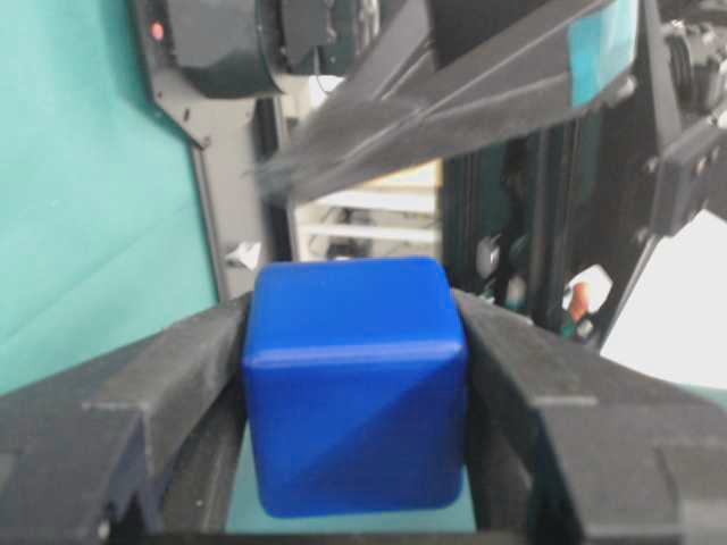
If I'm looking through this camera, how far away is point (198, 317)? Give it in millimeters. About 133 mm
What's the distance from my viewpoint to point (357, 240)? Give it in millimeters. About 1996 mm
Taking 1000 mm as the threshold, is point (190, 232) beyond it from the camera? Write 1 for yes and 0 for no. 0
